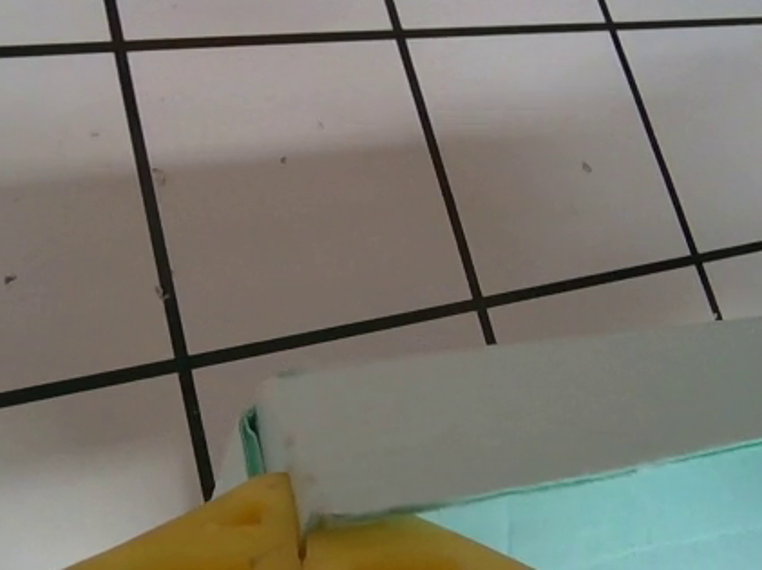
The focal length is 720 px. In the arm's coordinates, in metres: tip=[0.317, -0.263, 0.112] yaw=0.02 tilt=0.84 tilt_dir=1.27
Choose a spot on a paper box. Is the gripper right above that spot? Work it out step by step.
Paper box: pixel (560, 427)
Spot straight below the gripper: (160, 507)
Offset right in the image ~ 0.034 m
Offset up in the image ~ 0.011 m
Image right, in the arm's axes = (cos(yaw), sin(yaw)) = (cos(0.02), sin(0.02)) = (1.000, 0.020)
Image up, in the arm's axes = (-sin(yaw), cos(yaw)) = (-0.020, 1.000)
Move = offset right * image right + offset up * image up = 0.034 * (1.000, 0.020) + 0.011 * (-0.020, 1.000) = (0.034, 0.012) m
New position = tip + move = (0.317, -0.263) + (0.034, 0.012) = (0.351, -0.251) m
Distance to move = sqrt(0.034**2 + 0.012**2) = 0.036 m
Lined up (within 0.02 m)? 0.036 >= 0.02, so no
